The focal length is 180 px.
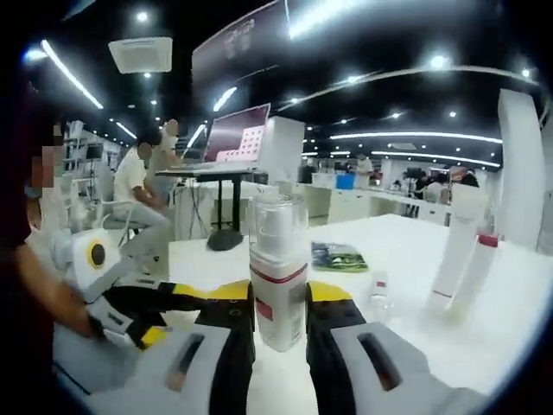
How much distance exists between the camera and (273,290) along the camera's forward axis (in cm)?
9.4

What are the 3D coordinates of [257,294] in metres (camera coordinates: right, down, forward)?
(-0.014, 0.055, 0.099)

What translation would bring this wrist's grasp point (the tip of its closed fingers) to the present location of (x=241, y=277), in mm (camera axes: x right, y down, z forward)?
(-77, 70, 158)

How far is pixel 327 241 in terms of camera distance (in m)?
0.48

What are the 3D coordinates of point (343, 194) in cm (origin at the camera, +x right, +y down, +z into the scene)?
(103.1, -14.5, 286.2)

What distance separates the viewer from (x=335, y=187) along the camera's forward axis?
306.0cm

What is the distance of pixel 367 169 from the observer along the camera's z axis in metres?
3.79

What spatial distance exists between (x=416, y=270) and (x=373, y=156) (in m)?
5.58

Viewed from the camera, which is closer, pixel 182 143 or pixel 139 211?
pixel 139 211

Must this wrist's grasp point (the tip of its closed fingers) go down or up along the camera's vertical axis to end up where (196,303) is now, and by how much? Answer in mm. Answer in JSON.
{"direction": "down", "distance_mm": 51}

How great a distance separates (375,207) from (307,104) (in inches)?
113.97

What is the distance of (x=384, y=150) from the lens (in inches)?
183.74

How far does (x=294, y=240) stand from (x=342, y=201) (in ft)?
9.68

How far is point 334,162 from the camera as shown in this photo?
5.05m

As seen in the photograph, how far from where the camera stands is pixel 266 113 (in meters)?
0.60

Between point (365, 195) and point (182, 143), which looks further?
point (182, 143)

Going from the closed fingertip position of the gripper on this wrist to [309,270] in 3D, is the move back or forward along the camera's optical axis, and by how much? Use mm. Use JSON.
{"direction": "forward", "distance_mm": 198}

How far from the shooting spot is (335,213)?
2.98 m

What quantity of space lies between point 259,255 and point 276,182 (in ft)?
14.50

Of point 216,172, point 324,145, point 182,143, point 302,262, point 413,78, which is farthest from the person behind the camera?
point 324,145

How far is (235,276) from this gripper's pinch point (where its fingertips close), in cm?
19.2

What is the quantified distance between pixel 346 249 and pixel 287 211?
37.5 centimetres

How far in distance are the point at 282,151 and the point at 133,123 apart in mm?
4258

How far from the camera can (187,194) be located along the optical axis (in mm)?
1604

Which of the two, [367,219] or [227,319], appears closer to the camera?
[227,319]

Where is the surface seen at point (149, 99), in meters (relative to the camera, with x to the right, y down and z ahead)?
(-2.923, -2.312, 2.822)

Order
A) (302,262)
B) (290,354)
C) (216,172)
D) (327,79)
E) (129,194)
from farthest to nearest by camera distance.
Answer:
(327,79) > (129,194) > (216,172) > (290,354) > (302,262)
